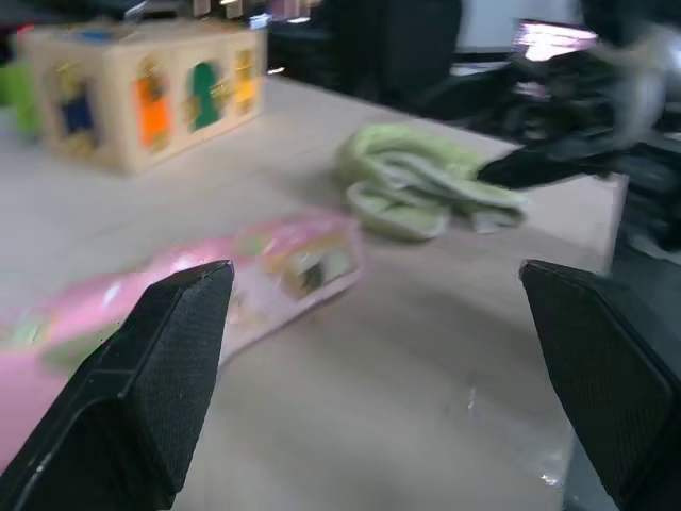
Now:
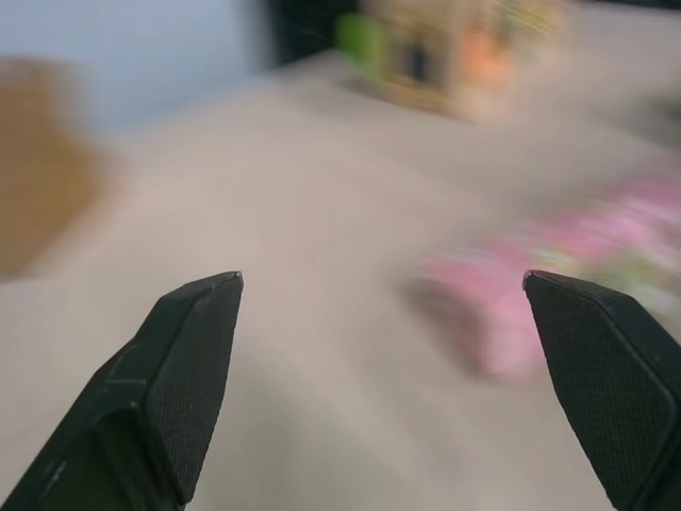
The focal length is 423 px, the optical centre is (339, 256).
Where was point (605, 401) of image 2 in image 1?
on the gripper
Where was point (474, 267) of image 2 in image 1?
out of view
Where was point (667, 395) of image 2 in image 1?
on the gripper
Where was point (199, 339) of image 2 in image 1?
on the gripper
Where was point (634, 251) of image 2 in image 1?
hidden
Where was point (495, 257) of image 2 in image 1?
out of view
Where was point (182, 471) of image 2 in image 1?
on the gripper
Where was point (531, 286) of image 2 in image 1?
on the gripper
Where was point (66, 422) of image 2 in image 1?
on the gripper
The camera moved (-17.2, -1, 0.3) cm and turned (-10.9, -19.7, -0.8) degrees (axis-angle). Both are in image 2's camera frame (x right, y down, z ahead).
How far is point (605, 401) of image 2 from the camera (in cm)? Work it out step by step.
Same point in image 1: it moves with the camera, so can't triangulate
Depth by eye ≈ 7.0 cm
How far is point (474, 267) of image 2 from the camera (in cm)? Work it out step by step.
Same point in image 1: out of view, so can't triangulate
Depth by eye ≈ 21.6 cm
